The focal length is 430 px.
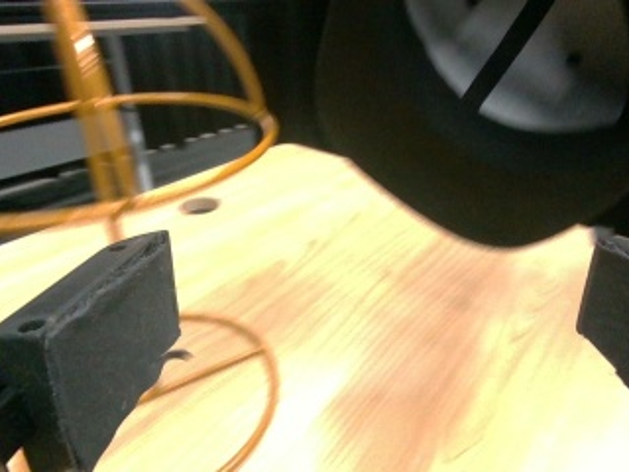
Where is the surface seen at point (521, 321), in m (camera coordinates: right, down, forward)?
(0.178, 0.073, 0.355)

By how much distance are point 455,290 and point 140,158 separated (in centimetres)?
173.6

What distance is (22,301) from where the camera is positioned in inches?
15.28

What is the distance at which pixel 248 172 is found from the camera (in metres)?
0.64

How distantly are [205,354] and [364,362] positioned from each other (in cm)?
12.1

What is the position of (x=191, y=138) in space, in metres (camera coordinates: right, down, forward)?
(-0.700, -0.558, 2.488)

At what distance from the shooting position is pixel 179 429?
27.4 centimetres

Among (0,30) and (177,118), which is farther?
(177,118)

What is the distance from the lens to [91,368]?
0.208 ft

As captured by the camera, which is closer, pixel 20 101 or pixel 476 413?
pixel 476 413

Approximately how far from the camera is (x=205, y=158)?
2427 mm

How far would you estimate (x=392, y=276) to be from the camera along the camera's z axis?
16.28 inches

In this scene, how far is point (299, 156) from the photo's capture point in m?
0.70

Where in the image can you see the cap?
(514, 128)

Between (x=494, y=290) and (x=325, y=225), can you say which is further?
(x=325, y=225)

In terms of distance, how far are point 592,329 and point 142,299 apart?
0.292 ft

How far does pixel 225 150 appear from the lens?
2523 millimetres

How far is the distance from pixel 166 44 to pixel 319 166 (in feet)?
6.06

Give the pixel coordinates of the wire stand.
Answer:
(89,128)
